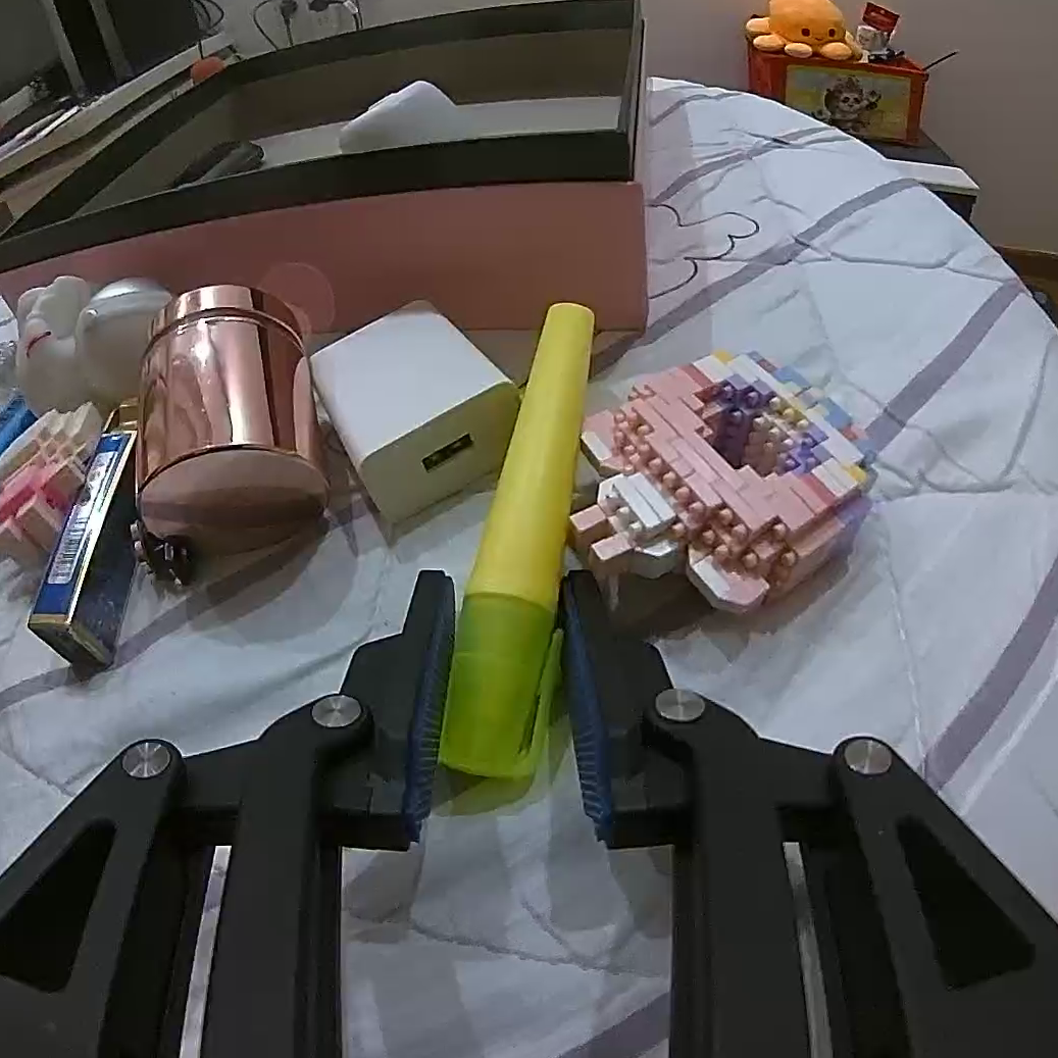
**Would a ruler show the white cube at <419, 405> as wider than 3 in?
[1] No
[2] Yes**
1

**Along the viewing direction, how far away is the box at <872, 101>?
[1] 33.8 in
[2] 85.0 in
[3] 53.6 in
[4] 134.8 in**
1

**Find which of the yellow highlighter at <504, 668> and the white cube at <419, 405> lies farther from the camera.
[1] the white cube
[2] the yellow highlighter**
1

